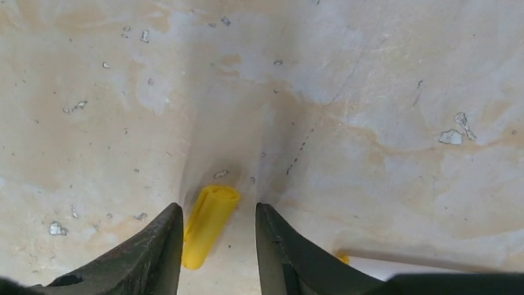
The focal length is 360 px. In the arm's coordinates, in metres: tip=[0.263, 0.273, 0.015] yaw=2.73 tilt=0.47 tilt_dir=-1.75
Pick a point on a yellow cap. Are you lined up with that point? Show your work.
Yellow cap: at (217, 201)
Where the gripper would land: (220, 206)
Offset right in the picture ≈ 0.000 m
Offset up in the picture ≈ 0.005 m
Picture right, in the arm's axes = (cos(yaw), sin(yaw)) = (cos(2.73), sin(2.73)) = (-0.916, 0.400)
Picture up, in the arm's axes = (-sin(yaw), cos(yaw)) = (-0.400, -0.916)
Move = offset right × picture right + offset up × picture up = 0.000 × (-0.916, 0.400) + 0.005 × (-0.400, -0.916) = (-0.002, -0.005) m
New position = tip + move = (0.263, 0.273) + (-0.002, -0.005) = (0.261, 0.268) m
Distance to move = √((-0.002)² + (-0.005)²) = 0.005 m
Lined up (within 0.02 m)? 0.005 < 0.02, so yes
